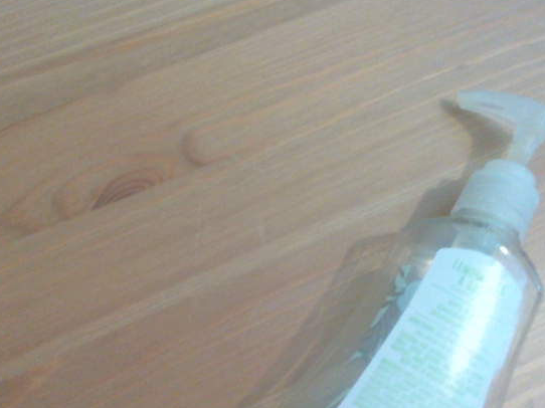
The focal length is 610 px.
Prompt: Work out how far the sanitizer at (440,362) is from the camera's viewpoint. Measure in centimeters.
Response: Close to 19.9 centimeters.

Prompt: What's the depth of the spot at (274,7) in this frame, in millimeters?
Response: I'd say 272 millimeters.

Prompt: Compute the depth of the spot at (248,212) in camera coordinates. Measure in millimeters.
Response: About 245 millimeters from the camera.

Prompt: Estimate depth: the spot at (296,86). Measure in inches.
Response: Looks like 10.3 inches.

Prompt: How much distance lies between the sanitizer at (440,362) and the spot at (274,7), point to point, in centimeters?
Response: ~16.5 centimeters

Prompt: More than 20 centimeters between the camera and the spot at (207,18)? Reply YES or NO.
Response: YES

